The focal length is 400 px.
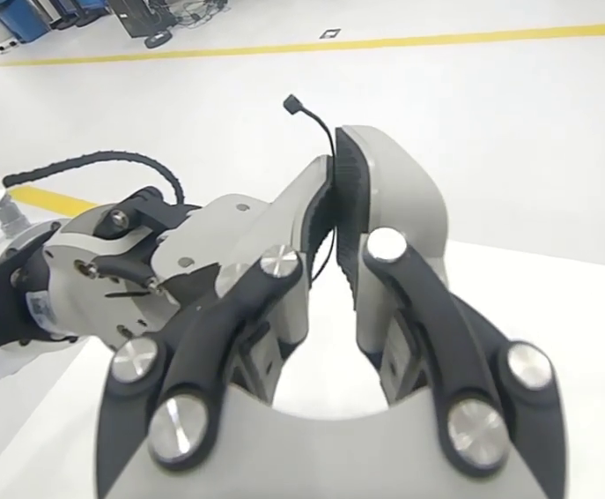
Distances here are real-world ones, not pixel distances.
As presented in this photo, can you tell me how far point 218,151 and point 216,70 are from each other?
3.232ft

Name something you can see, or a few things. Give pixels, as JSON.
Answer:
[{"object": "thin black zip tie", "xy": [316, 123]}]

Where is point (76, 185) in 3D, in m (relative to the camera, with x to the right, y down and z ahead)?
(-1.267, -0.387, 2.278)

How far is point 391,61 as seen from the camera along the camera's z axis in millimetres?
1943

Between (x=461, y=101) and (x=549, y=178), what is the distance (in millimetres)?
553

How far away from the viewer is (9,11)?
183.02 inches

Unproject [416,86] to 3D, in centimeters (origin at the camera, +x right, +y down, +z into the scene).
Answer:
(55.2, -78.8, 174.0)

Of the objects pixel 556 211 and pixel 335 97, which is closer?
pixel 556 211

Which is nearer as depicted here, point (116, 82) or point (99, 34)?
point (116, 82)

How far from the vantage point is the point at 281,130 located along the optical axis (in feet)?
6.317

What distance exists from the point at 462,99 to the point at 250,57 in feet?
5.229

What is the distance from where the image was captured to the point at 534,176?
1260 millimetres

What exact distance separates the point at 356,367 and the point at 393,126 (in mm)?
1419

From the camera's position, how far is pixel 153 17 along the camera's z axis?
131.47 inches

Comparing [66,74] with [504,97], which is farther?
[66,74]

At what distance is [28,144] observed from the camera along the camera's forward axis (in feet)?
9.244

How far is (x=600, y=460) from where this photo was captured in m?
0.335

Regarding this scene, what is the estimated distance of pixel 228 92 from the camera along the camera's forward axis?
2340 millimetres
